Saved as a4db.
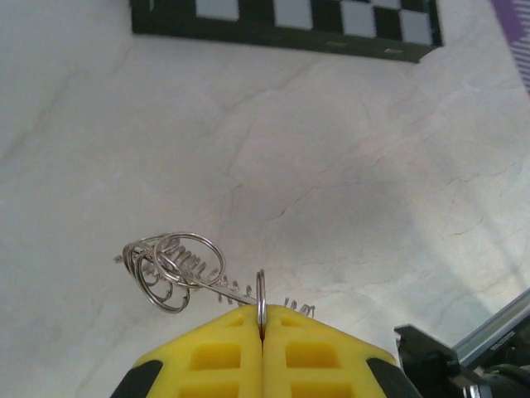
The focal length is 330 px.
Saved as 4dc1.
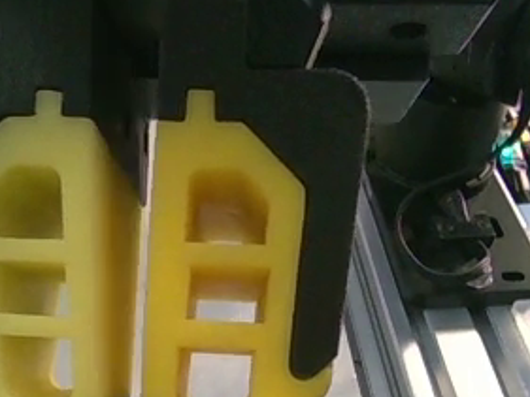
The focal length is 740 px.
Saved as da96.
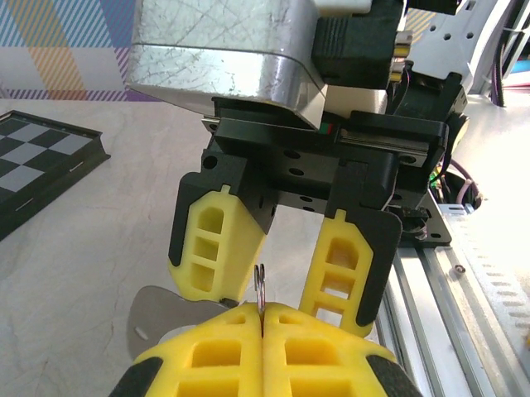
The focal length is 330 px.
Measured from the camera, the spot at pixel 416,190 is 13.3 cm away.
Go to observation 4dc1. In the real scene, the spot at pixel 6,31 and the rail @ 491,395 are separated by 29.5 cm, point to point.
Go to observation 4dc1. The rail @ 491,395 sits 33.6 cm from the camera.
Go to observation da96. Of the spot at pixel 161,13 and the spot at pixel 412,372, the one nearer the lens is the spot at pixel 161,13.
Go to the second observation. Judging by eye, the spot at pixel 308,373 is 9.9 cm from the camera.
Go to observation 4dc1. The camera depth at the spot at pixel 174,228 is 9.4 cm.
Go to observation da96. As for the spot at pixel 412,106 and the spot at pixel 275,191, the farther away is the spot at pixel 412,106.
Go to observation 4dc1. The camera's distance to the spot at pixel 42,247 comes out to 9.6 cm.
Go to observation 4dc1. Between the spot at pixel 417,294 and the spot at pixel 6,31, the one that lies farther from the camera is the spot at pixel 417,294.
